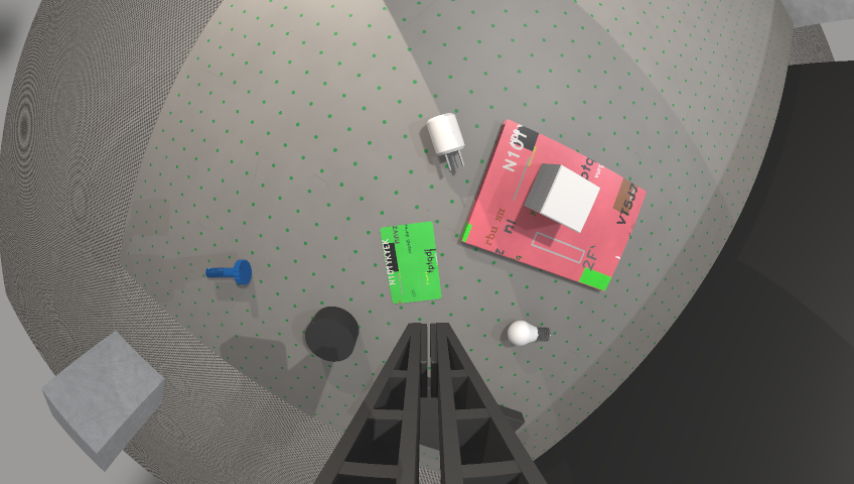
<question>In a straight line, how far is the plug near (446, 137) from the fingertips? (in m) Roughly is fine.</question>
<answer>0.21m.</answer>
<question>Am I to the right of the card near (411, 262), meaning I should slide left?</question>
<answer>Yes.</answer>
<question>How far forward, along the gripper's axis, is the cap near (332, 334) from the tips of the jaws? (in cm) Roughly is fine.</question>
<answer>19cm.</answer>
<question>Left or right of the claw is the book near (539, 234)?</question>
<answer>Right.</answer>
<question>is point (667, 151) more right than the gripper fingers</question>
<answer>Yes.</answer>
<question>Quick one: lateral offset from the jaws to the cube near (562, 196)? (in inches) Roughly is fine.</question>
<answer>Right 5in.</answer>
